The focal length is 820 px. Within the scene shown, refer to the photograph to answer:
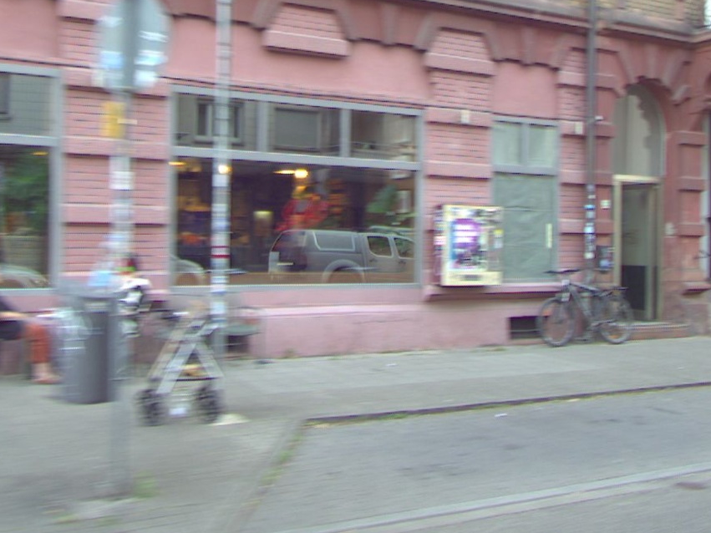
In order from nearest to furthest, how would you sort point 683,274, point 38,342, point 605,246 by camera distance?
point 38,342
point 605,246
point 683,274

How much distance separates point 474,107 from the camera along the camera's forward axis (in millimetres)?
11471

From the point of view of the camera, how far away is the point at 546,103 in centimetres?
1228

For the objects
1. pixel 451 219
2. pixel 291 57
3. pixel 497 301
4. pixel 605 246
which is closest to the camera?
pixel 291 57

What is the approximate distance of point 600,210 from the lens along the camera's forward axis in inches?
500

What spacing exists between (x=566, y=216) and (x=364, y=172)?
314cm

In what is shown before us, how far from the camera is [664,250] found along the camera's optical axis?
45.1 feet

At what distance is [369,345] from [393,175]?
7.74 feet

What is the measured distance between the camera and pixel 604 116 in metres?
12.6

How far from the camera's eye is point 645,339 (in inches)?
476

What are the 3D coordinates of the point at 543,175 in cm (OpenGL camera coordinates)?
(269, 129, -1231)

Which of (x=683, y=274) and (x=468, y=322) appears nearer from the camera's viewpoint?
(x=468, y=322)

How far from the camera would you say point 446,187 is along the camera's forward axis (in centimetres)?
1128

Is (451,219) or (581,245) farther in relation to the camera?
(581,245)

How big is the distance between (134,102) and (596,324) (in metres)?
7.25

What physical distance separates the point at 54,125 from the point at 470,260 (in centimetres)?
561

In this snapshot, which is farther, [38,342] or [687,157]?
[687,157]

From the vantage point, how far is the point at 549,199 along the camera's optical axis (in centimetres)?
1234

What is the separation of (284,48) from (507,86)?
3547 millimetres

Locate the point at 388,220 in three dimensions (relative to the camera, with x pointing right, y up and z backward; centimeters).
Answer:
(41, 60, -1121)

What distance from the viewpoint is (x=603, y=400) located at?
26.7 ft

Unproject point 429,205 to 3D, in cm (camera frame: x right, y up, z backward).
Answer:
(97, 79, -1115)

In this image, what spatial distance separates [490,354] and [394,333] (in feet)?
4.21
